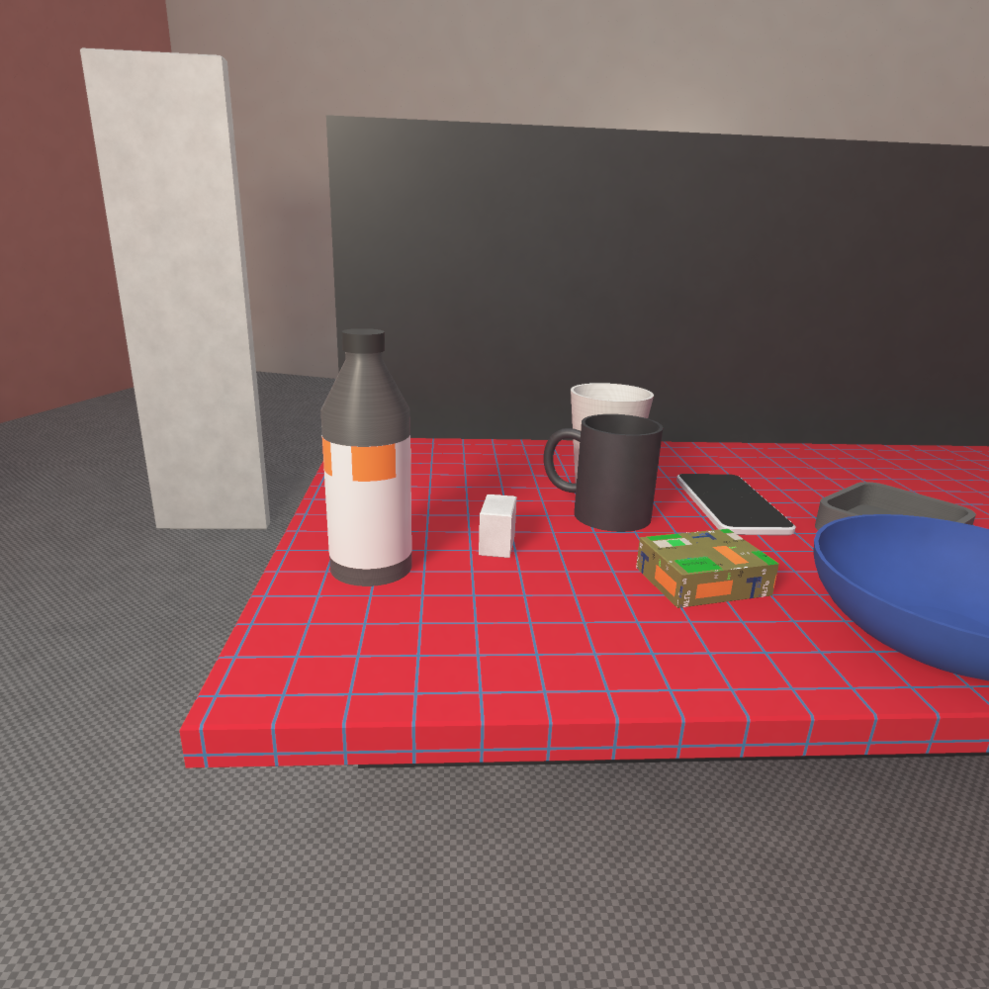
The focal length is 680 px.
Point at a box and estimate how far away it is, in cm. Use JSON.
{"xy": [706, 568], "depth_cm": 50.7}
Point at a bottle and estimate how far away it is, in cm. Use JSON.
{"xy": [367, 467], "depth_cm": 48.8}
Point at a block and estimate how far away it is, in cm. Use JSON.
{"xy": [497, 525], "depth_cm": 56.5}
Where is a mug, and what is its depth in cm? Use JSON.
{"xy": [611, 470], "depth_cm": 61.4}
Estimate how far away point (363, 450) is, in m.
0.48
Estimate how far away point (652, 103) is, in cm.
335.4
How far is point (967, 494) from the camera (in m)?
0.76
